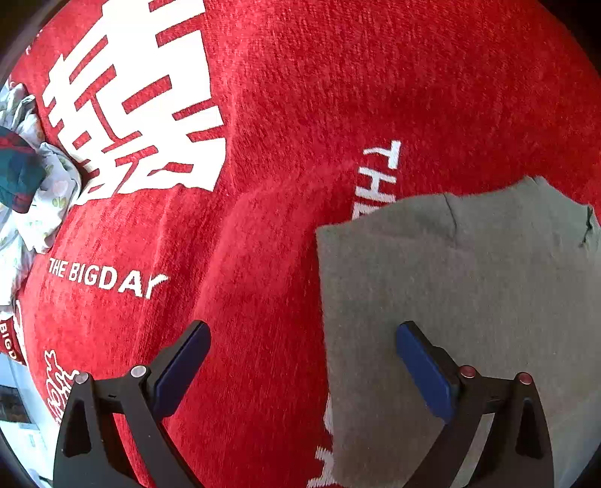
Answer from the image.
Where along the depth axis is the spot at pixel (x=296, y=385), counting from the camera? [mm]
129
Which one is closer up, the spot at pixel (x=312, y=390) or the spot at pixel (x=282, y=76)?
spot at pixel (x=312, y=390)
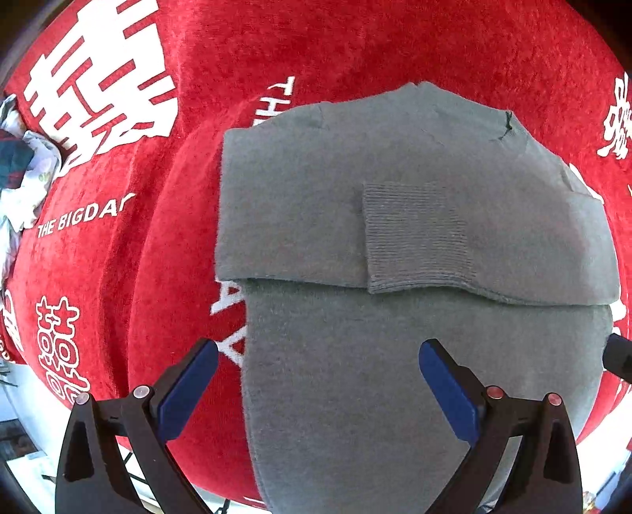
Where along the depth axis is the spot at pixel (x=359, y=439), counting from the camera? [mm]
138
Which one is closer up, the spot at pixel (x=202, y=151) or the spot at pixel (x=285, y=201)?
spot at pixel (x=285, y=201)
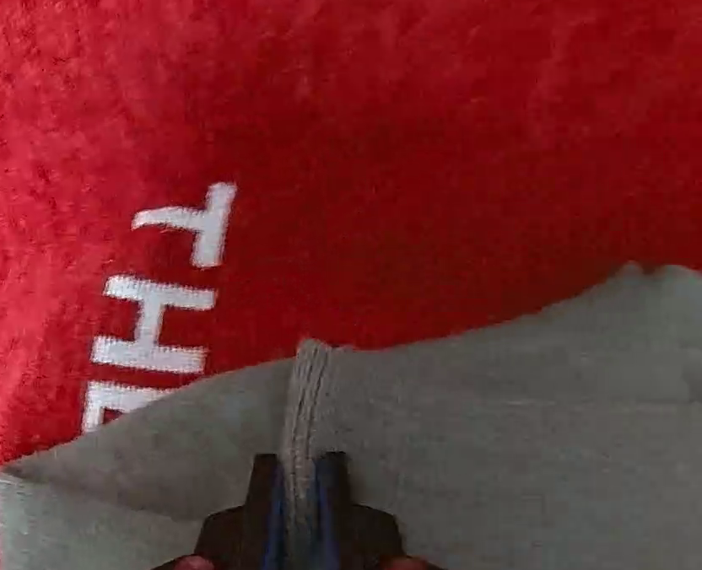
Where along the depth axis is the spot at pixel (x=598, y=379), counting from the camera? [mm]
144
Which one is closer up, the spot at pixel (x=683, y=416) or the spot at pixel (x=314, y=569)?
spot at pixel (x=314, y=569)
